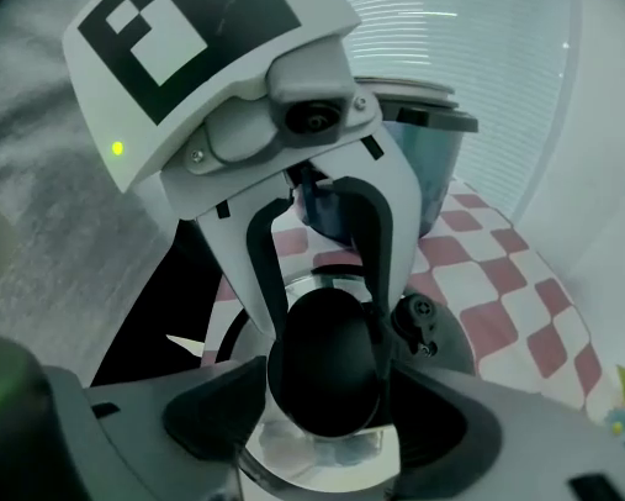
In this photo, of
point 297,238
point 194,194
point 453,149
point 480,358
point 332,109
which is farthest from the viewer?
point 297,238

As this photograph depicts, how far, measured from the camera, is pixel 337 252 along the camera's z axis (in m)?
0.291

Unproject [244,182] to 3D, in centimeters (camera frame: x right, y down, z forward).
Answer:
(-3.7, -3.8, 9.9)

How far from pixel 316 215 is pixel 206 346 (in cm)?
22.6

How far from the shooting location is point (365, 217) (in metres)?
0.118

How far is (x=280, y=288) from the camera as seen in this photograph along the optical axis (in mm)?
131

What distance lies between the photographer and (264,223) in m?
0.111

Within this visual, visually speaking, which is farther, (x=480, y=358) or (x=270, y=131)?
(x=480, y=358)

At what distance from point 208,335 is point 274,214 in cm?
20.0

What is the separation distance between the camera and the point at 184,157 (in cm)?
8.9

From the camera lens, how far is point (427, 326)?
0.118 metres

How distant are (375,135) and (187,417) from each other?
14.0 cm

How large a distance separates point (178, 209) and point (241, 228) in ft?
0.135

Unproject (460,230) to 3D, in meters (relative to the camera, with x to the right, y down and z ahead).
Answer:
(0.272, -0.044, 0.289)

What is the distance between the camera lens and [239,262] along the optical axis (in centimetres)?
10.9

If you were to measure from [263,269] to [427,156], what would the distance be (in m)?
0.216

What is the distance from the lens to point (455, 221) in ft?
1.010

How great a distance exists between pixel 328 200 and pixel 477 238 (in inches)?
11.12

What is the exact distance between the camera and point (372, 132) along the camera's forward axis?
0.096 m

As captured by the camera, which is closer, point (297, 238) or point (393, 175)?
point (393, 175)

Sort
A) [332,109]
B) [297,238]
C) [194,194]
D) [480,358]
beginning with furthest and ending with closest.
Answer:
[297,238]
[480,358]
[194,194]
[332,109]

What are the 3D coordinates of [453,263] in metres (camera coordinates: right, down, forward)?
(0.213, 0.015, 0.240)

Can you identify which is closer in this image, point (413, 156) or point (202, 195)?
point (202, 195)
